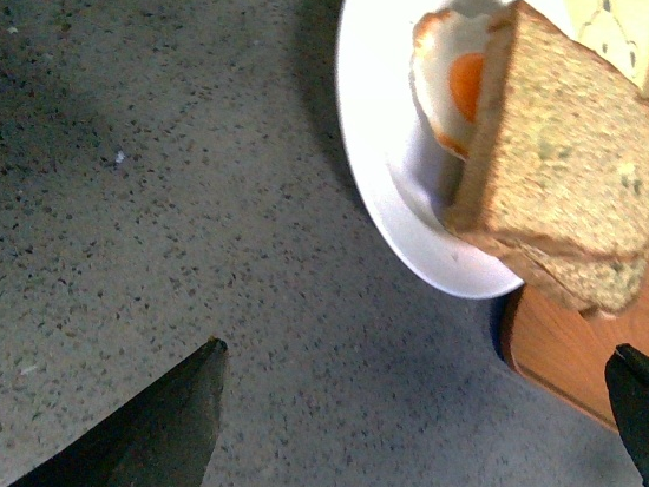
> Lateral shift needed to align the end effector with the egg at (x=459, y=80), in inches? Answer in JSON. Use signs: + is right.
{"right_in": 1.4}
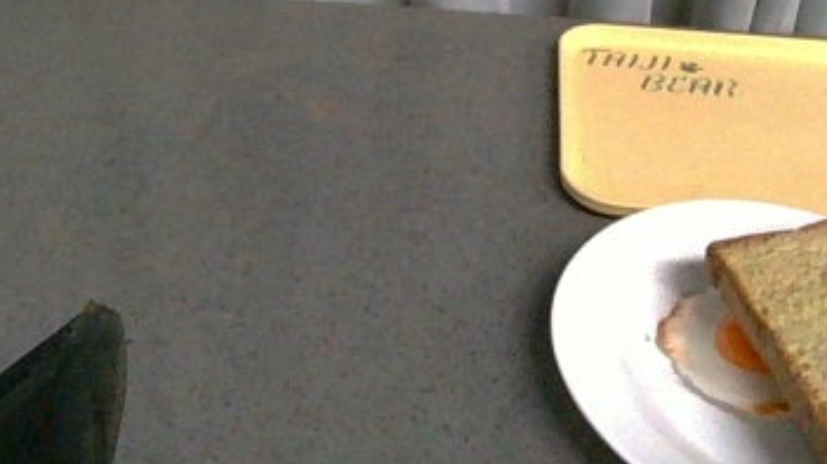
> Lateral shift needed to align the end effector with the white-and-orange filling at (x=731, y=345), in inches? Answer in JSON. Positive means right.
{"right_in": 5.2}
